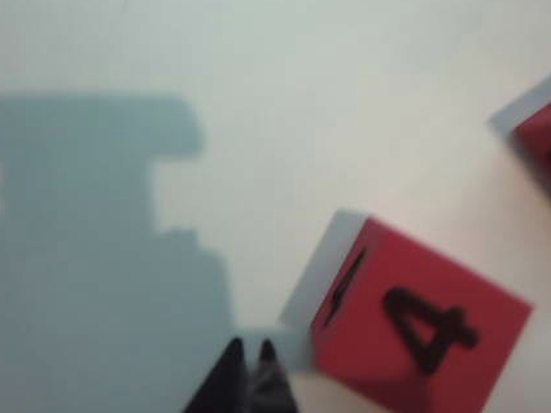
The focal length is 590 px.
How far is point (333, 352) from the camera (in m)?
0.181
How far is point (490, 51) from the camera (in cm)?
24.1
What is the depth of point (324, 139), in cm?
23.7
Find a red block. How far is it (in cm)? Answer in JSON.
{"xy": [412, 330], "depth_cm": 18.2}
